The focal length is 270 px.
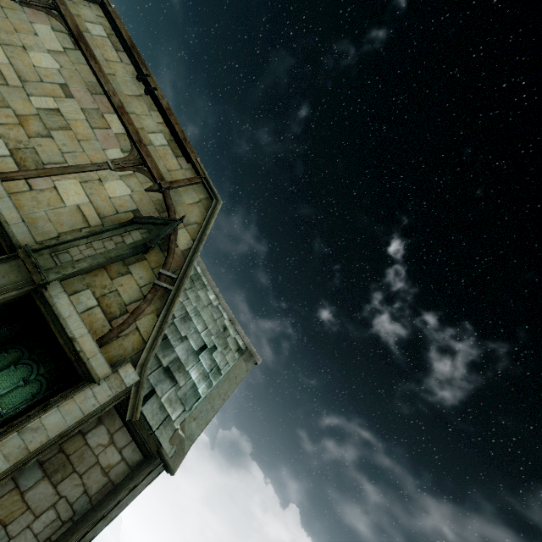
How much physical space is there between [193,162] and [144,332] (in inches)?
259

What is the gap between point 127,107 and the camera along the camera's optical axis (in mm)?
9641

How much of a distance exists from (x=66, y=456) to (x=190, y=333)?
442cm

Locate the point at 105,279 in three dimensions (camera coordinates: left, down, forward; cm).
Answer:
(459, 25, 751)

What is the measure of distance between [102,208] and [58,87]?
4.13m

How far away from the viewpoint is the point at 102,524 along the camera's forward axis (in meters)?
6.16

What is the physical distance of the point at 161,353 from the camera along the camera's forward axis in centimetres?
843

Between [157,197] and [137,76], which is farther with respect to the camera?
[137,76]

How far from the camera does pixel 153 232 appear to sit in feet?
27.2

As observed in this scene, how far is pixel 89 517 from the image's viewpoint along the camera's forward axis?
19.7 ft

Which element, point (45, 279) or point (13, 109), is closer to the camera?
point (45, 279)

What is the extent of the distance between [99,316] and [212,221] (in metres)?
4.82

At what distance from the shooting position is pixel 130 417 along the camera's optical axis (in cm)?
674

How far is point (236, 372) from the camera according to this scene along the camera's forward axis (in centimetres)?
1070

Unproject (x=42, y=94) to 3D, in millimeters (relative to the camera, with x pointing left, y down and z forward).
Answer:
(6751, -5223, 8016)

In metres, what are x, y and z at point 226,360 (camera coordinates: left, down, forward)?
(1.74, 3.49, 10.58)

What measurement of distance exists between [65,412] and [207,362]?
14.4 feet

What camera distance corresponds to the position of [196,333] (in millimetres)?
9953

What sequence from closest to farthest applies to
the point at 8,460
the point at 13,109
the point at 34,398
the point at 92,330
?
the point at 8,460 < the point at 92,330 < the point at 13,109 < the point at 34,398

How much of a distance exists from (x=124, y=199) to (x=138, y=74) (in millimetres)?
5333

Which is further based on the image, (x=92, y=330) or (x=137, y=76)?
(x=137, y=76)

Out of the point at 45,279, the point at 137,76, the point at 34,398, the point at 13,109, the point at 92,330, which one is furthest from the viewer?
the point at 34,398

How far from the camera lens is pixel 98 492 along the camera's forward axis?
20.6 feet
